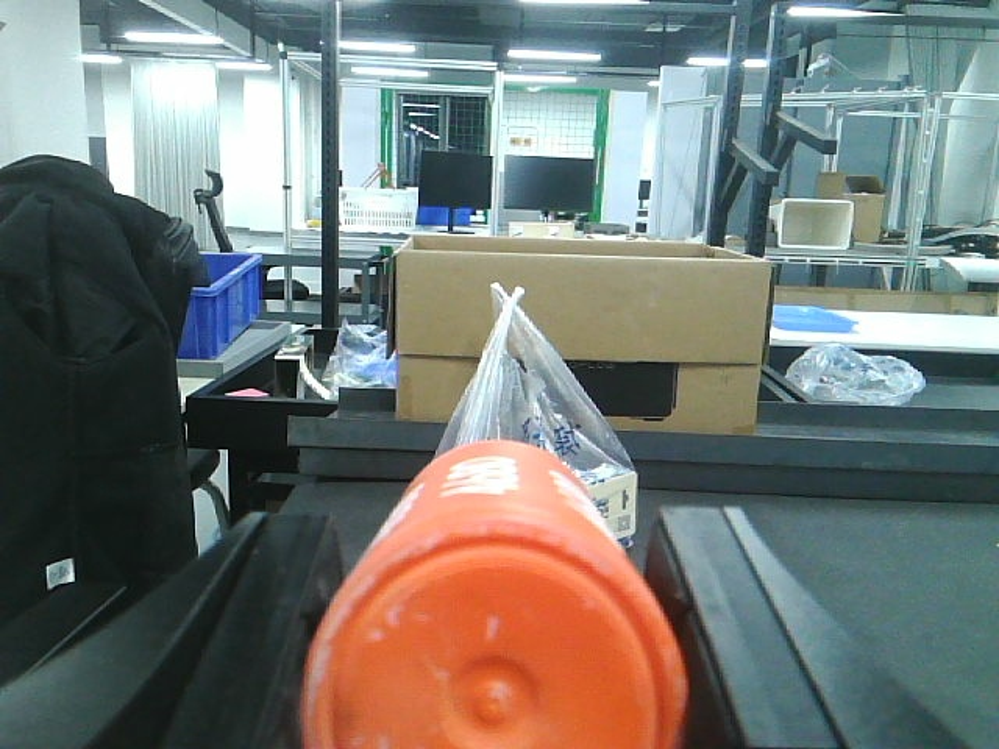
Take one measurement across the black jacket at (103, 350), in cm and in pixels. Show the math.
Actual span ≈ 54.8 cm
Endpoints: (103, 175), (103, 595)
Span in the image = 595 − 175 = 420 px
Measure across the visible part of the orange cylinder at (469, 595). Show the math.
Actual span ≈ 3.4 cm
Endpoints: (337, 595), (651, 595)
Span in the image = 651 − 337 = 314 px
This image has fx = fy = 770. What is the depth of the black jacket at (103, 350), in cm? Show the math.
Depth = focal length × actual span ÷ span in the image = 770 × 54.8 ÷ 420 = 100.5 cm
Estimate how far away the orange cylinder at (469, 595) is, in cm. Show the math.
Depth = focal length × actual span ÷ span in the image = 770 × 3.4 ÷ 314 = 8.3 cm
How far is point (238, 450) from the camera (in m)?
1.334
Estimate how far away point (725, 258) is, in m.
1.008
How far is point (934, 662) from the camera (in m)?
0.625
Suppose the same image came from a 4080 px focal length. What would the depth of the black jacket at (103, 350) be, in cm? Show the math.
Depth = focal length × actual span ÷ span in the image = 4080 × 54.8 ÷ 420 = 532.3 cm
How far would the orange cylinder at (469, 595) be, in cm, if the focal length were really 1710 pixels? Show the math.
Depth = focal length × actual span ÷ span in the image = 1710 × 3.4 ÷ 314 = 18.5 cm
